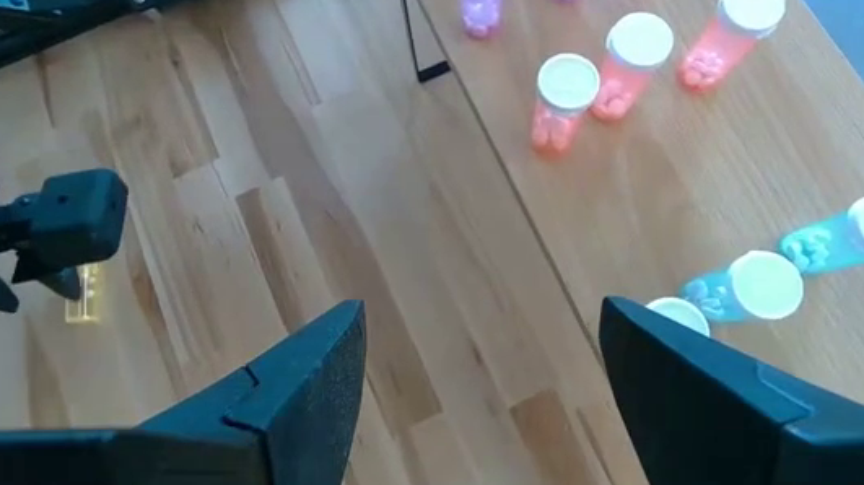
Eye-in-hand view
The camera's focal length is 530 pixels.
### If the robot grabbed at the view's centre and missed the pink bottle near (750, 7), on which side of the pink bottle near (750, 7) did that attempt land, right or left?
left

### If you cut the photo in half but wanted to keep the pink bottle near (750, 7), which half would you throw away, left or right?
left

